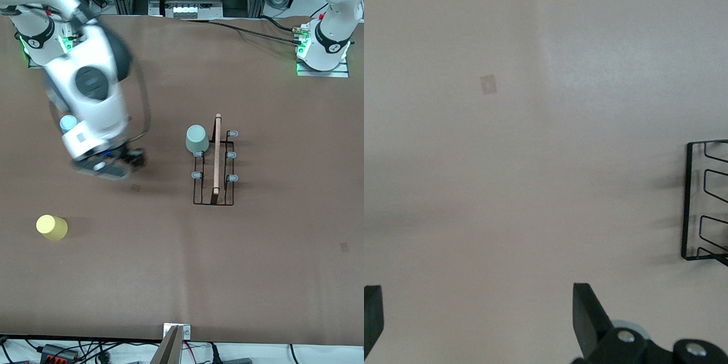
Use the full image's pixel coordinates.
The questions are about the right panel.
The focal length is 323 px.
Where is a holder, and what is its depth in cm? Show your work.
Pixel: (723, 202)
Edges: (721, 139), (721, 262)
Size in pixels = 262 - 139 = 123 px
Real size ≈ 23.4 cm
Distance from the camera = focal length · real size / size in pixels = 323 · 23.4 / 123 = 61.4 cm
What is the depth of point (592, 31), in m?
0.53
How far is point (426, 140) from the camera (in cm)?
54.4
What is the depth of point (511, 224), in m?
0.58
